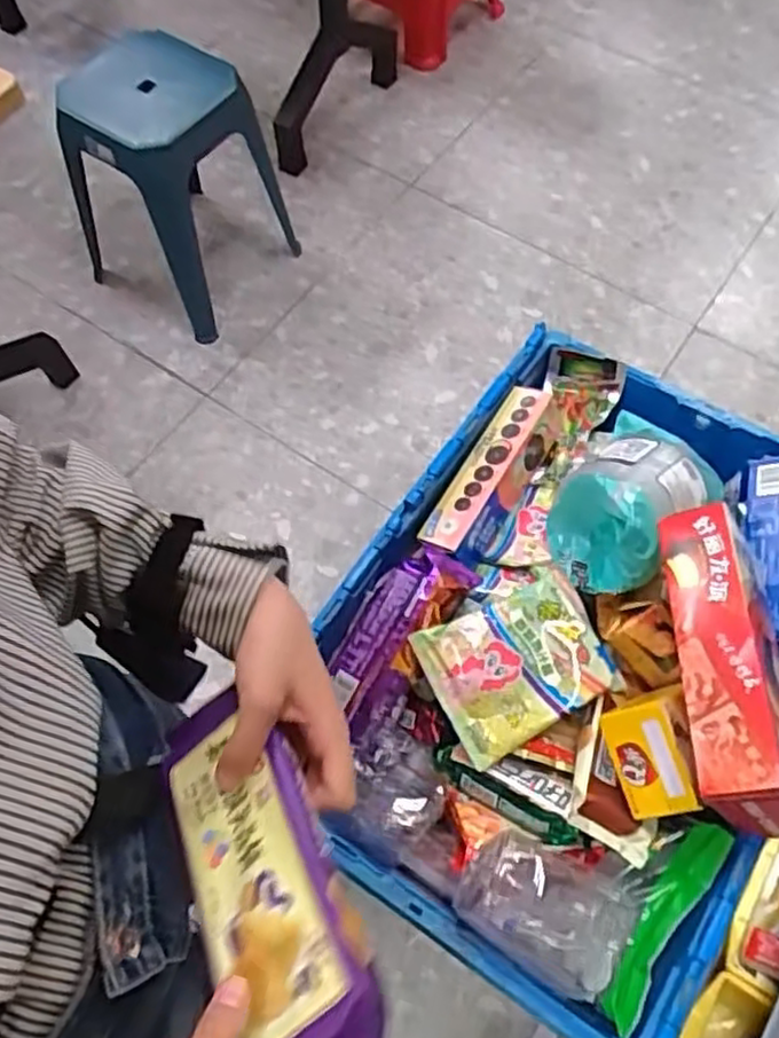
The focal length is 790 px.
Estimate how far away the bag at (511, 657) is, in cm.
72.9
